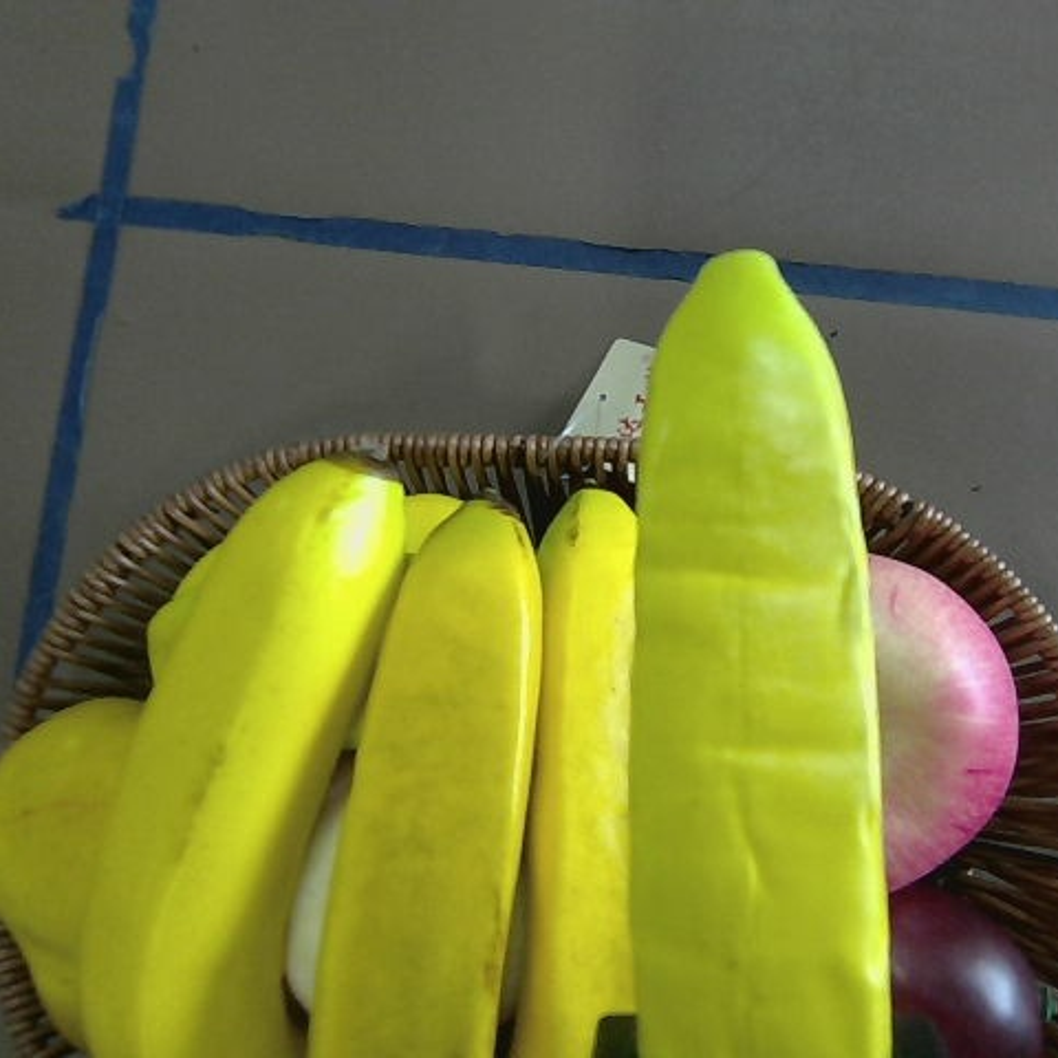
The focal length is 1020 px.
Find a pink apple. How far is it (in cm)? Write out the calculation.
Position in the image: (948, 721)
Edge pixels: (940, 581), (955, 851)
Size in pixels = √((955 - 940)² + (851 - 581)²) = 270 px
True size ≈ 6.2 cm
Distance from the camera = focal length × true size / size in pixels = 1020 × 6.2 / 270 = 23.4 cm
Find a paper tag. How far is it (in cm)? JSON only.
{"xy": [611, 406], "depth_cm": 31.7}
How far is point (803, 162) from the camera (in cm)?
32.6
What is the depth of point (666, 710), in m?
0.12
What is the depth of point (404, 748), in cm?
21.3
